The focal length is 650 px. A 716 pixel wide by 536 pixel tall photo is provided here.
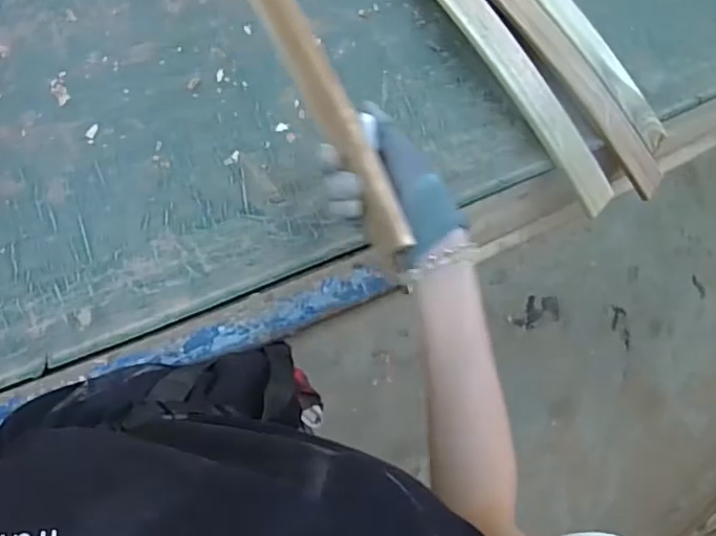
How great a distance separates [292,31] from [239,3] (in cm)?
12.4

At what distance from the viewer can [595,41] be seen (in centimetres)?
64.1

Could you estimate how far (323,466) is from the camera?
23.7cm

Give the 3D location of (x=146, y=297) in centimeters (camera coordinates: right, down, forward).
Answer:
(-16.3, 2.3, 47.7)

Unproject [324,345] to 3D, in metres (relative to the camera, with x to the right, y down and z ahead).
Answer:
(-0.074, 0.174, 1.453)

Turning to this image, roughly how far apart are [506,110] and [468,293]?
0.266m

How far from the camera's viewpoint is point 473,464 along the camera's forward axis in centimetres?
41.2

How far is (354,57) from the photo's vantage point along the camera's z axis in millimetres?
575

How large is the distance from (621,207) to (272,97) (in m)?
1.523

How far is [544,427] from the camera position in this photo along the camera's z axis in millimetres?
1745

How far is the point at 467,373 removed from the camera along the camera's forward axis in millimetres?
430

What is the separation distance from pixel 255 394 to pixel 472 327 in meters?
0.161

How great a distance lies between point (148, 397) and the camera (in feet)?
1.333

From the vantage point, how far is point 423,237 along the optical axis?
0.447 meters

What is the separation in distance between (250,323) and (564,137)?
14.11 inches

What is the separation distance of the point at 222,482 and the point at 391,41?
0.476 metres

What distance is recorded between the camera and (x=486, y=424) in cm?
42.2

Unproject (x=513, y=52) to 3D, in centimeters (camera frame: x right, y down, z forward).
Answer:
(16.4, -20.4, 59.9)
